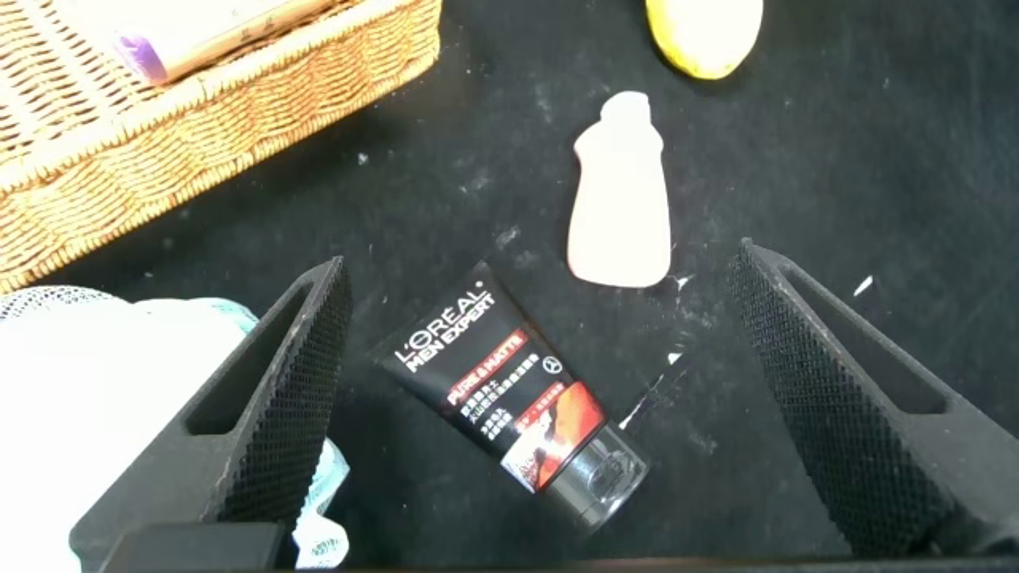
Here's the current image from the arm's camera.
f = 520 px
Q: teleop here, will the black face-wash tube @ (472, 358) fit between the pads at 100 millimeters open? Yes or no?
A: Yes.
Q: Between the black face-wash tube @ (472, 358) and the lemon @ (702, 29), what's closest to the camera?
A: black face-wash tube
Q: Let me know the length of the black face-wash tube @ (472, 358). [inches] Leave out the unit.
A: 4.8
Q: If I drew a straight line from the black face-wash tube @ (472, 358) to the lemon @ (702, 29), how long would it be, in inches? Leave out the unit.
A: 9.6
